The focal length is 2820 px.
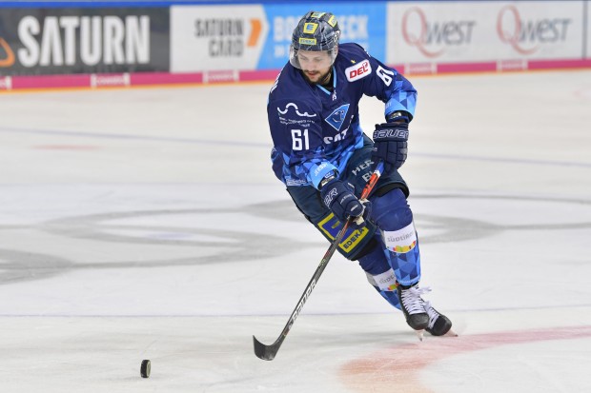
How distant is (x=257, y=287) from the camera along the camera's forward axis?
14125 millimetres

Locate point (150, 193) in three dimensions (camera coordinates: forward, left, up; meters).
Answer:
(20.92, 1.08, 0.02)

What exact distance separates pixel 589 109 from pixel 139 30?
298 inches

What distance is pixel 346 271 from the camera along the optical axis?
15.1 m

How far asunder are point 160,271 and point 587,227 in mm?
3747

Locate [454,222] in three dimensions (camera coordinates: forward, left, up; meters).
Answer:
(18.25, -1.03, -0.17)

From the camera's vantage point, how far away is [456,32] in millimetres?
46000

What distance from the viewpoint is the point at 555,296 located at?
44.5 feet

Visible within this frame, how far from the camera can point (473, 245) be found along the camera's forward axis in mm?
16516

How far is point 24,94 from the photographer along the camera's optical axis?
37375 mm

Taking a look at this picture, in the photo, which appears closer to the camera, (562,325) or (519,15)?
(562,325)

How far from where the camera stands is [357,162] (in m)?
12.2

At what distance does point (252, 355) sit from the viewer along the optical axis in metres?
11.3

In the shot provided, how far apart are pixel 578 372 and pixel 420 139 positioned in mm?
17927

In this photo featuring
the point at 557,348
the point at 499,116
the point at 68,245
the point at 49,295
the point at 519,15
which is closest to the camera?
the point at 557,348

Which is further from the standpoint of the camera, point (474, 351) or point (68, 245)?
point (68, 245)

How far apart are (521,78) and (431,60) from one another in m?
1.76

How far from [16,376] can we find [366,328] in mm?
2186

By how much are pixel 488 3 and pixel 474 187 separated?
2526cm

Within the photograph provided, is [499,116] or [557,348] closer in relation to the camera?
[557,348]

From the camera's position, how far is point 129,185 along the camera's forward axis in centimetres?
2186

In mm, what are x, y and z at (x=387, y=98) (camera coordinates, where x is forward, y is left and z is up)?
(12227, -398, 425)

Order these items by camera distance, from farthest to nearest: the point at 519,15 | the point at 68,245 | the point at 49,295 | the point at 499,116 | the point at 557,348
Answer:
1. the point at 519,15
2. the point at 499,116
3. the point at 68,245
4. the point at 49,295
5. the point at 557,348
